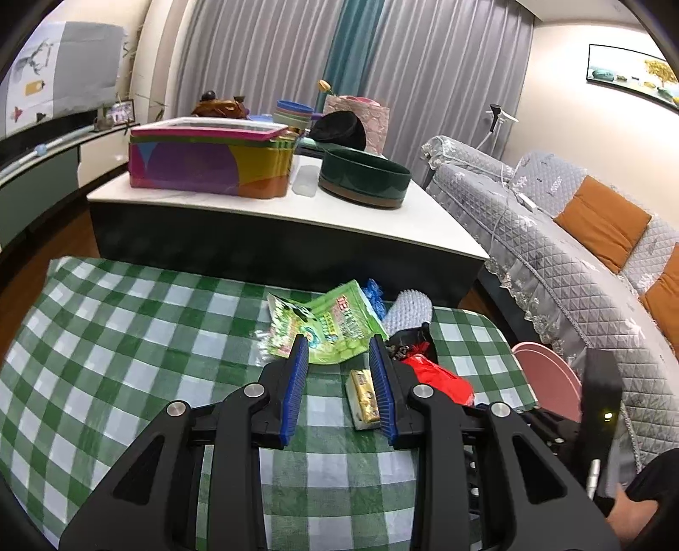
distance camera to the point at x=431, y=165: 1.50 meters.
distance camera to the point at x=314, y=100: 1.68 meters.
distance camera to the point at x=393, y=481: 0.16 meters.
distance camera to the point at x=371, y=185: 0.34 meters.
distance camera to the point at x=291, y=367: 0.09 meters.
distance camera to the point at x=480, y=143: 1.88 meters.
